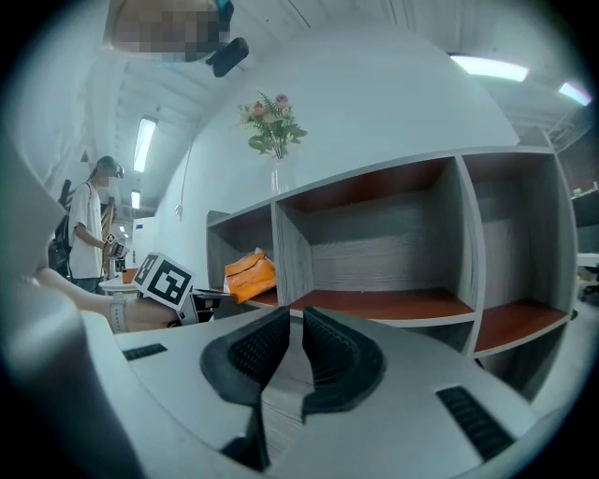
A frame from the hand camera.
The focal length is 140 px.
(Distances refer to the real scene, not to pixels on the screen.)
Q1. Quick check: how far is pixel x=197, y=263 from pixel x=382, y=332?
A1. Approx. 103.5 cm

Q2. Depth estimate for the pack at x=249, y=275, please. Not visible? Then just say 'None'.
A2. Approx. 32.2 cm

